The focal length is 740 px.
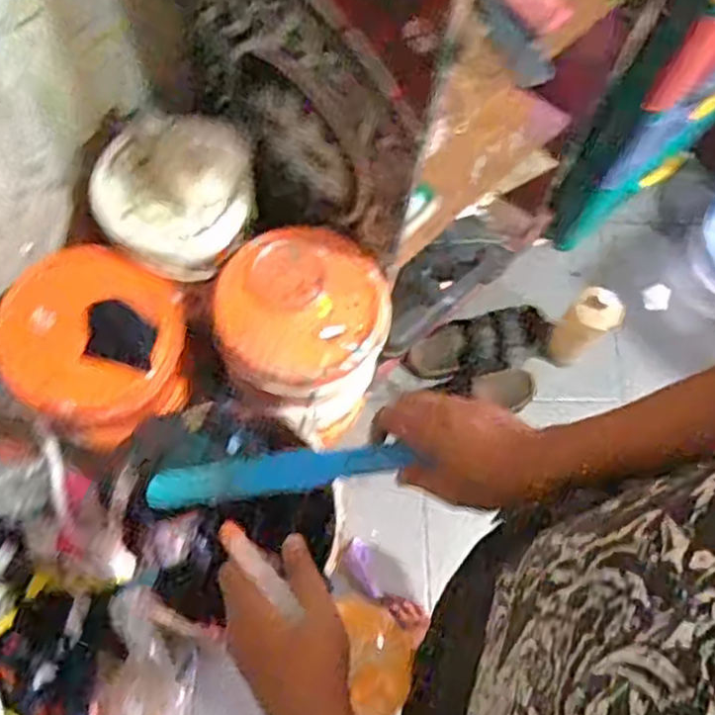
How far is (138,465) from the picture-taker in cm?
106.9

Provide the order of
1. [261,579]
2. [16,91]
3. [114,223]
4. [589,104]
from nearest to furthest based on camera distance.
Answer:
[261,579] → [16,91] → [114,223] → [589,104]

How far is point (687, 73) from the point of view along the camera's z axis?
1.194m

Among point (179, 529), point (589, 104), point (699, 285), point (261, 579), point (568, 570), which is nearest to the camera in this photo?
point (568, 570)

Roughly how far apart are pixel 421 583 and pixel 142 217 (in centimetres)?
81.5

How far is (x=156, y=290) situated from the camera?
98.7 cm

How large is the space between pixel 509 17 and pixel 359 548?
88.3 centimetres

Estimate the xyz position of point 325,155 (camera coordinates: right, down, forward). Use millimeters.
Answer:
(-40, -252, 922)

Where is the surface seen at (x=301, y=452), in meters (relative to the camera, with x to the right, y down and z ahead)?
(-0.084, 0.141, 1.112)

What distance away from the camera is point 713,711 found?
0.247 m

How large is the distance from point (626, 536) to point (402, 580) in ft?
3.496

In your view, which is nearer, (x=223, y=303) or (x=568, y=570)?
(x=568, y=570)

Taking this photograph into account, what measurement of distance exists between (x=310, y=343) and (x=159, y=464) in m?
0.323

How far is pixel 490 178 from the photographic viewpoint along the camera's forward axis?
1.324 metres

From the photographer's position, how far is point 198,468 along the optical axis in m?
1.082

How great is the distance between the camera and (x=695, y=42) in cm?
112.3

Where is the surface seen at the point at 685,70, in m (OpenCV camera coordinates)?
(0.523, -0.457, 1.188)

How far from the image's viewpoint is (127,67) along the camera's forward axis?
888 millimetres

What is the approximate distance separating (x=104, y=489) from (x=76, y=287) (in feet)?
0.980

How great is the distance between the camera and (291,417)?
1.079m

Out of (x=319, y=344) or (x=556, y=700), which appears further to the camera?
(x=319, y=344)

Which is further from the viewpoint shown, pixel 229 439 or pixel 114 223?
pixel 229 439

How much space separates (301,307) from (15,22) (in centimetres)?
45.2
